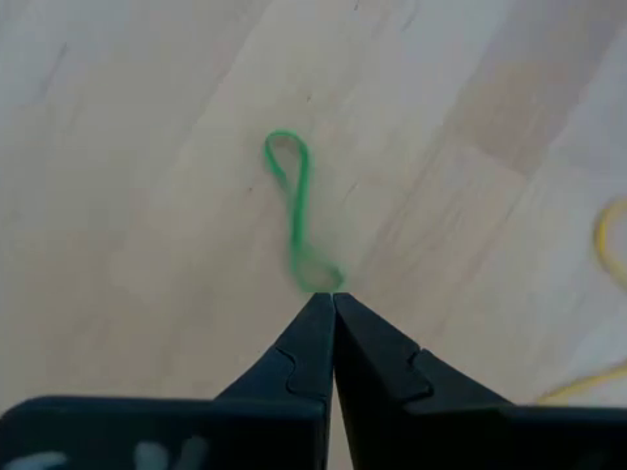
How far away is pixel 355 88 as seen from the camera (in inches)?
7.55

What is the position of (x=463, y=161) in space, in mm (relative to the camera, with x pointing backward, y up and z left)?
(-196, 33, -67)

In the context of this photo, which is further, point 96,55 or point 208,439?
point 96,55

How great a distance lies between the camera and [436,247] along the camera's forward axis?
0.637 ft

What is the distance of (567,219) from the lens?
7.90 inches

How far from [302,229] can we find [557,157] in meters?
0.12

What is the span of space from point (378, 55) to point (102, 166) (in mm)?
133

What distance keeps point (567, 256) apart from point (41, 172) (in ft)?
0.79

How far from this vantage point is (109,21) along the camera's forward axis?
181mm

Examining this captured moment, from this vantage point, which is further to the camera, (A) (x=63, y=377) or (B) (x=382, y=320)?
(A) (x=63, y=377)

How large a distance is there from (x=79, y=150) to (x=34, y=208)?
32mm

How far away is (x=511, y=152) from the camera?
19.9 centimetres

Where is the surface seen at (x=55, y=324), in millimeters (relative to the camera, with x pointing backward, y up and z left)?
(-176, -39, 114)

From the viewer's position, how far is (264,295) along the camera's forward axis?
186 mm

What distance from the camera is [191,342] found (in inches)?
7.18

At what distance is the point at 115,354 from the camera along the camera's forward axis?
0.18 meters

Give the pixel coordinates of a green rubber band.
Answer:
(295,208)

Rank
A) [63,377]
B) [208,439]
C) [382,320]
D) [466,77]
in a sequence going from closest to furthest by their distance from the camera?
1. [208,439]
2. [382,320]
3. [63,377]
4. [466,77]
